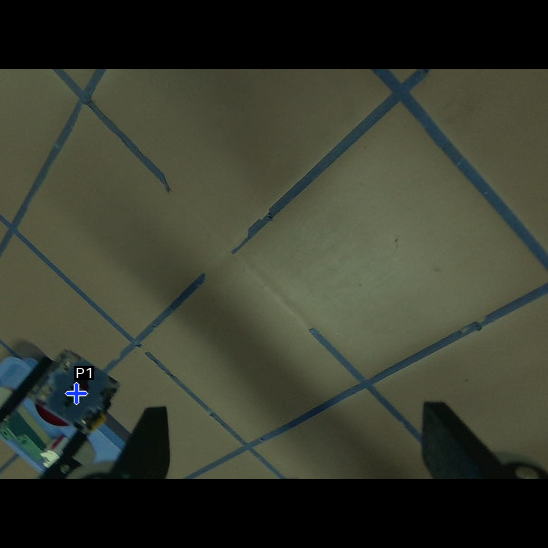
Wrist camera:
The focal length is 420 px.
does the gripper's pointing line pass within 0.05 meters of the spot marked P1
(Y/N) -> N
